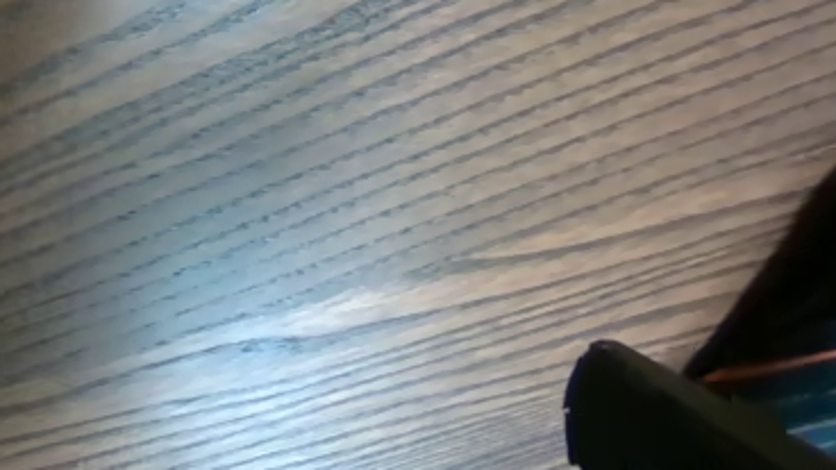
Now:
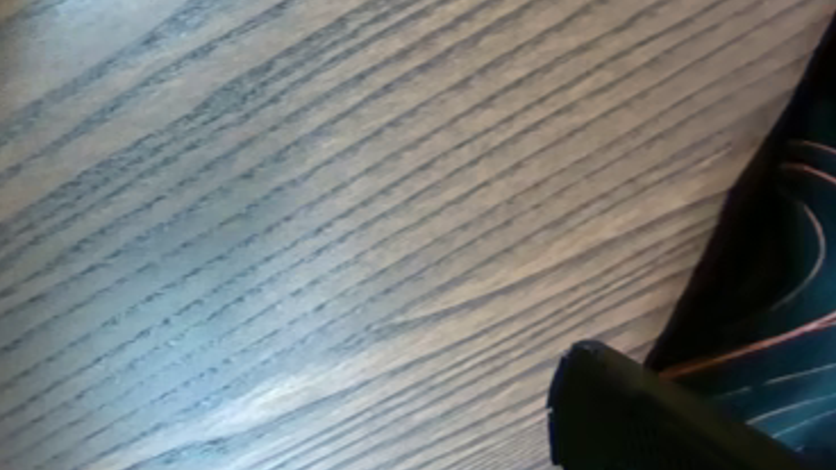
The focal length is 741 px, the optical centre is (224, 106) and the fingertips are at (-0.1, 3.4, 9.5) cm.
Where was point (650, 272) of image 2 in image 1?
[726, 256]
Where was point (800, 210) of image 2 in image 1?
out of view
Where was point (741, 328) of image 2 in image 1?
[806, 336]
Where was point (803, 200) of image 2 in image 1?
out of view
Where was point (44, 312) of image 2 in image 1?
[158, 190]
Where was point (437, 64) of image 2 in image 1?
[550, 16]
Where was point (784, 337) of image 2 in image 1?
out of view
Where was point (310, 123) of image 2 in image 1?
[423, 54]
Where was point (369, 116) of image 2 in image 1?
[479, 56]
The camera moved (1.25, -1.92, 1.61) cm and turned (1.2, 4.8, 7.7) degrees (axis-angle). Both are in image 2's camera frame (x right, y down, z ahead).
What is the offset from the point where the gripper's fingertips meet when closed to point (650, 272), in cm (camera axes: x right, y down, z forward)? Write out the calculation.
In image 1: (726, 256)
Lens distortion: small
With the camera's turn undone = (726, 256) rotated by (-1.2, -4.8, -7.7) degrees = (657, 203)
Parallax in y = 203 - 272 = -69 px
Pixels from centre = 203 - 106 = 97 px
Depth = (focal length * move down - pixels from centre * move ahead) / parallax = (741 * (-1.92) - 97 * 1.61) / (-69) = (-1422.72 - 156.17) / (-69) = -1578.89 / (-69) = 22.9 cm
Right of the camera ~ 13.3 cm
Down from the camera ~ 5.2 cm
Offset = (right, down, depth) - fingertips = (13.3, 5.2, 22.9) - (-0.1, 3.4, 9.5) = (13.4, 1.8, 13.4) cm
Would closing now pinch that exact spot? no
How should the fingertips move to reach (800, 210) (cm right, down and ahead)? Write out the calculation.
In image 1: out of view, so can't triangulate
Depth by eye ~ 22.2 cm
Right of the camera ~ 17.5 cm
Down from the camera ~ 3.1 cm
Offset = (right, down, depth) - fingertips = (17.5, 3.1, 22.2) - (-0.1, 3.4, 9.5) = (17.6, -0.3, 12.7) cm
Would closing now pinch that exact spot? no
